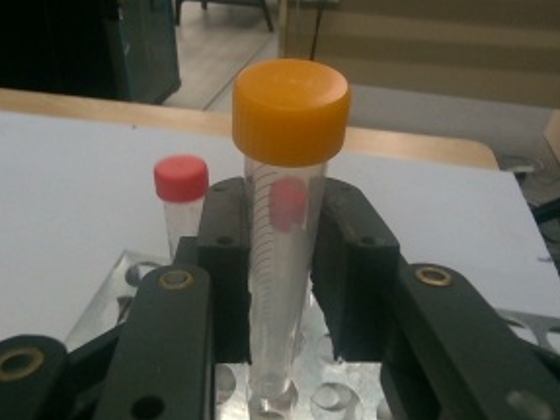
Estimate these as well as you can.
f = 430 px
**Tell me the distance from the camera to the orange-capped tube near x=285, y=210. No need to be exact.**
8 centimeters

**Let me know whether the point at x=430, y=344 is farther from the camera than 14 centimeters. Write 1 for yes and 0 for no.**
0

**I need to know which of the point at x=317, y=16 and the point at x=299, y=120 is farther from the camera.**
the point at x=317, y=16

**In this picture, how far from the camera is the point at x=445, y=49? No need to be exact.**
141 centimeters

